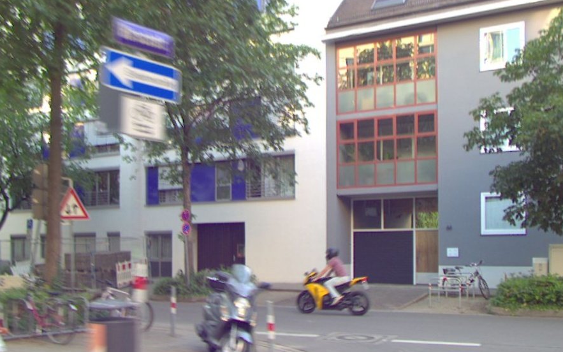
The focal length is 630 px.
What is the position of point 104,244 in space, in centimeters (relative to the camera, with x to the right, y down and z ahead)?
(-899, 331, 3135)

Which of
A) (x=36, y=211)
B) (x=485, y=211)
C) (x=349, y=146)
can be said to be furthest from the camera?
(x=349, y=146)

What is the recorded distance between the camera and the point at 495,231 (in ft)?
77.6

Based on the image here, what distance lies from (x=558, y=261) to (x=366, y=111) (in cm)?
951

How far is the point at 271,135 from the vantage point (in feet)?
77.0

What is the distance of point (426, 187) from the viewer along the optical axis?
83.8ft

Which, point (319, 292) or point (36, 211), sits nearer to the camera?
point (36, 211)

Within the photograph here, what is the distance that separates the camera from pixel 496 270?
2353 cm

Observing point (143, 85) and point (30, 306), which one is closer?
point (143, 85)

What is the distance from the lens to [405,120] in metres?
27.4

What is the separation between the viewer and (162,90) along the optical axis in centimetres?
528

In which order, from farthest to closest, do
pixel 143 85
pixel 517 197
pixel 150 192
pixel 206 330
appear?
pixel 150 192
pixel 517 197
pixel 206 330
pixel 143 85

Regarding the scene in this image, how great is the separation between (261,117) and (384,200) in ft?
24.9

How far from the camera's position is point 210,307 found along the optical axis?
32.0 ft

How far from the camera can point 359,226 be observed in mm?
27783

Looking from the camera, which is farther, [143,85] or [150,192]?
[150,192]

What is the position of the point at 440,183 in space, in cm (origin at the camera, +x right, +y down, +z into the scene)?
(590, 30, 2472)

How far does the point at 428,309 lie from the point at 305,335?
280 inches

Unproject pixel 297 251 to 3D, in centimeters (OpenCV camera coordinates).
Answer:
(64, 308, 2683)

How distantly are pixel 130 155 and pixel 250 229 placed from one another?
766cm

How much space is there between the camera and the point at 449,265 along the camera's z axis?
70.7 feet

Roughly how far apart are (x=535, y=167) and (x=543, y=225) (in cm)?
291

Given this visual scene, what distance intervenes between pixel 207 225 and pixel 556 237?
14772 mm
